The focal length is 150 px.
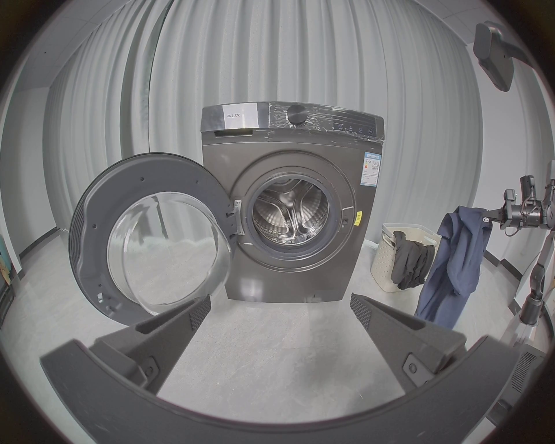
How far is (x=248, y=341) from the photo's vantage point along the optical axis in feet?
1.743

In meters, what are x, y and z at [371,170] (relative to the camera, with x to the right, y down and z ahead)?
(0.315, -0.171, 0.440)

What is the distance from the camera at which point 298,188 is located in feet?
2.496

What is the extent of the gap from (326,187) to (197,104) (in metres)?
1.031

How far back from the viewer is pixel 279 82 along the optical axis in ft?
2.521

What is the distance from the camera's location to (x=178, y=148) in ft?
2.975

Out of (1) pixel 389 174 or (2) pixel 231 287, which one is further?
(1) pixel 389 174

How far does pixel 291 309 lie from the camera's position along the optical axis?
0.694 m

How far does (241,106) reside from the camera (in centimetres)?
37.4

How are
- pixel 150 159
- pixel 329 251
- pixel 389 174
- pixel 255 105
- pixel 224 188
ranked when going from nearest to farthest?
pixel 150 159, pixel 255 105, pixel 224 188, pixel 329 251, pixel 389 174

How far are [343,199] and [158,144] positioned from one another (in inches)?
50.18

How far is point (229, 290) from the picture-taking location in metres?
0.684

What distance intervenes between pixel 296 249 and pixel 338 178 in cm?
32.3

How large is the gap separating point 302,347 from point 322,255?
405mm

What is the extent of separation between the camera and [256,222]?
0.630m

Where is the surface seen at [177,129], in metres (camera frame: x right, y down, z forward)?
(-0.712, -0.655, 0.845)

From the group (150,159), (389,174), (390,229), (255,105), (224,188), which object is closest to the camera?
(150,159)

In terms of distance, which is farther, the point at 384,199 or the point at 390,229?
the point at 384,199

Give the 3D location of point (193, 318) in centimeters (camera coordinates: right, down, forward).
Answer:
(-5.0, 5.9, 7.3)

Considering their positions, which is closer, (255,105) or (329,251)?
(255,105)

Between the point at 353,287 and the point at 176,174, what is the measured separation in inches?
39.52

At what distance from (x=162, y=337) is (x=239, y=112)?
50.5cm

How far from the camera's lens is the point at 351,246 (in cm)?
56.2
